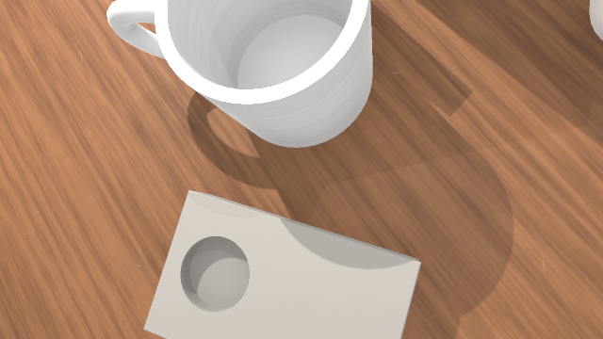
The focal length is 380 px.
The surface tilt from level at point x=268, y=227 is 0 deg.
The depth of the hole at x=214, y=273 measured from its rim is 0.01 meters.
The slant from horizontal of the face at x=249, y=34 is 89 deg.
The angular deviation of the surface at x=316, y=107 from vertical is 0 deg.
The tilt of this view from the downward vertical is 14 deg.
